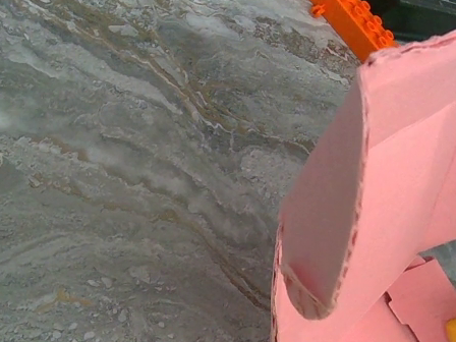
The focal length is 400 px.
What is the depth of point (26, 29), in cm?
19.9
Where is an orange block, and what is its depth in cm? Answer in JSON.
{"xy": [336, 1], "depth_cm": 32.9}
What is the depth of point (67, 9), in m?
0.215
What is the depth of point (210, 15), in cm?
27.1
